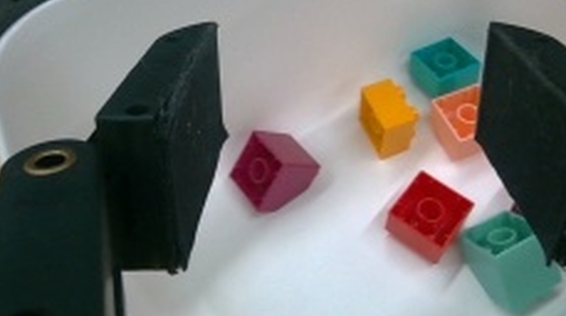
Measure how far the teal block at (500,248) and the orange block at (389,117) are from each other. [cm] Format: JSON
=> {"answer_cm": 8.6}
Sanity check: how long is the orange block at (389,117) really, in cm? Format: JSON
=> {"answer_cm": 4.2}
